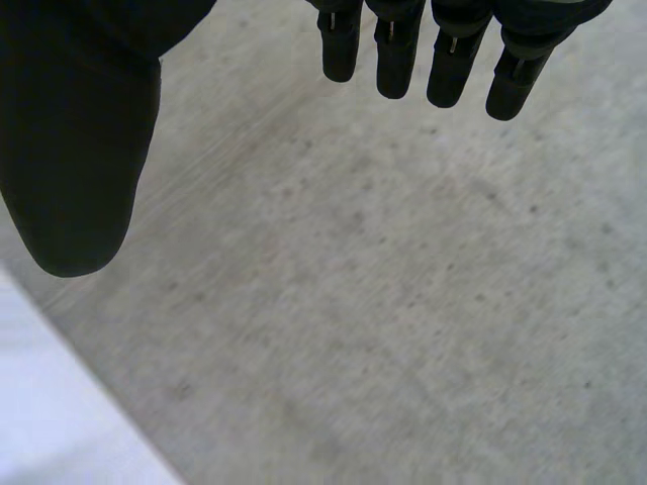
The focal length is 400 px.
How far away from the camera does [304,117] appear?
584 millimetres

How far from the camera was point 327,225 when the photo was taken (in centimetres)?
55.7

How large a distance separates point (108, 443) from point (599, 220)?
0.70 m

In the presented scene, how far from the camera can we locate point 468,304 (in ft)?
1.78

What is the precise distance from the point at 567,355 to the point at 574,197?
224mm

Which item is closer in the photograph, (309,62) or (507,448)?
(507,448)

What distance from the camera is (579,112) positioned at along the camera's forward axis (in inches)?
23.45

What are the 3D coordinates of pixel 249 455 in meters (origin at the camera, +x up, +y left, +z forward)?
(-0.276, 0.090, 0.505)

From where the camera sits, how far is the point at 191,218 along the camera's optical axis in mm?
555

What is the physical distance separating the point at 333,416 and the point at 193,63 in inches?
21.35

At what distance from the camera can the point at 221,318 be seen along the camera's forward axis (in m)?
0.53

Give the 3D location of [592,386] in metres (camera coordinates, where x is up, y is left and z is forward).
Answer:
(-0.198, -0.366, 0.529)

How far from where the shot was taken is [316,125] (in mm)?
582

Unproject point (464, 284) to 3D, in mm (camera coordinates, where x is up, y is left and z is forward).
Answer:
(-62, -199, 548)

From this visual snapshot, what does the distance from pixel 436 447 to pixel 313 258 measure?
11.53 inches

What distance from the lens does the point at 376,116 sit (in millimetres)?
587

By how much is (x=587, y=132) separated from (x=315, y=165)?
0.41 meters

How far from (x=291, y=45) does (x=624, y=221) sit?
1.813ft

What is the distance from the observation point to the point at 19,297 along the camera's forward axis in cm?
51.5
